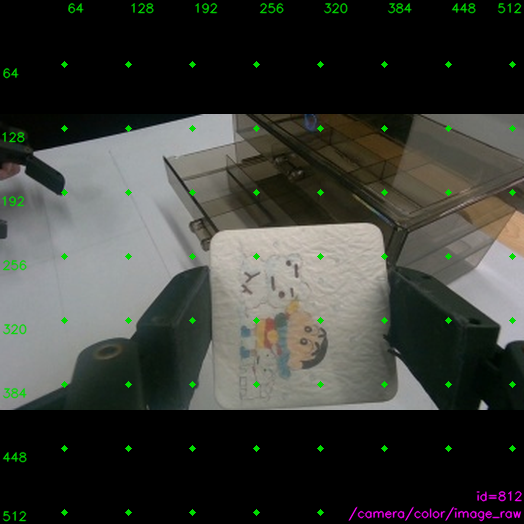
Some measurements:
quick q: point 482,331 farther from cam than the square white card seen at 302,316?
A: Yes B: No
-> B
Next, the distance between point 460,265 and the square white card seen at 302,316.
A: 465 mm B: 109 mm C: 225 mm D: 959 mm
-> C
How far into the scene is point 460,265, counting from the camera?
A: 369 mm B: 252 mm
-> B
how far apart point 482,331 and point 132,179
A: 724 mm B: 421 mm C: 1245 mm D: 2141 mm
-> B
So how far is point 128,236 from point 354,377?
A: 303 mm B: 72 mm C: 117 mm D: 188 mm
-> A
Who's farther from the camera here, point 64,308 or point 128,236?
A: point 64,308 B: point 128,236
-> B
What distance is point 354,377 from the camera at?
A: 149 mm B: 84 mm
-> B
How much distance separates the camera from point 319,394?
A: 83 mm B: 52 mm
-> A
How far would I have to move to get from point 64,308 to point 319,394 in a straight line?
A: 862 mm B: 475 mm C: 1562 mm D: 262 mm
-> D
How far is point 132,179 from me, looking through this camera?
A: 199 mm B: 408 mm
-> B
